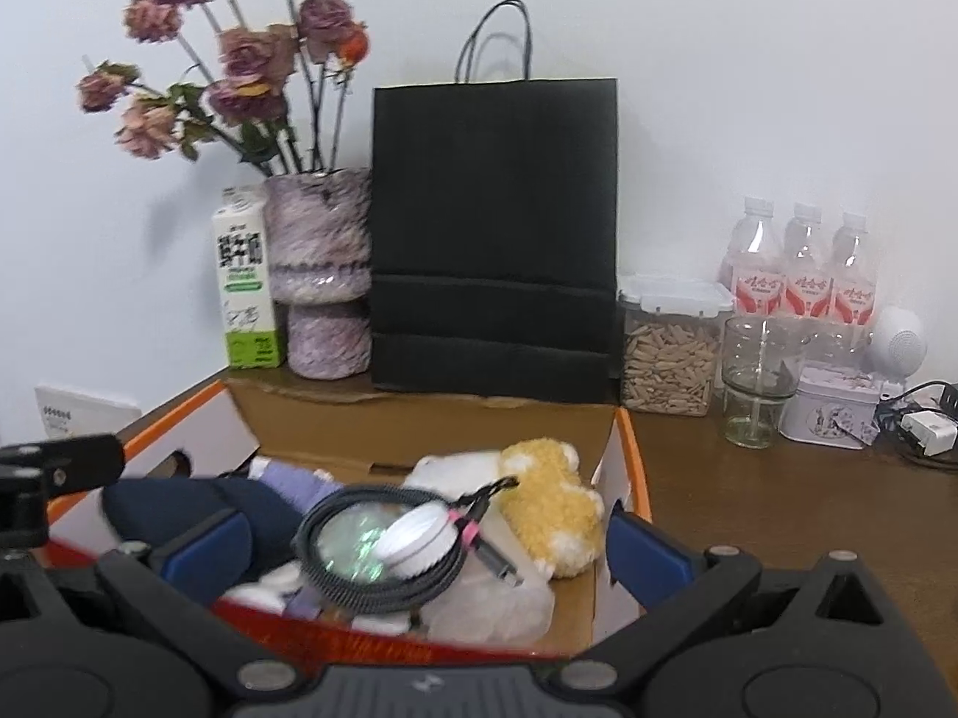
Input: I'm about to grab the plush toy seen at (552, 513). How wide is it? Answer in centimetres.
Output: About 5.0 cm
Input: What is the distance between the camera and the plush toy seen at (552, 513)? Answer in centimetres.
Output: About 30.0 cm
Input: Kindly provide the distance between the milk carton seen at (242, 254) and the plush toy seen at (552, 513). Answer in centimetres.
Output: About 50.7 cm
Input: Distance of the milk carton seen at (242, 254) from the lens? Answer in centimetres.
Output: About 63.4 cm
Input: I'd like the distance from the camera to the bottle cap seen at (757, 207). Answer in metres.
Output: About 0.474 m
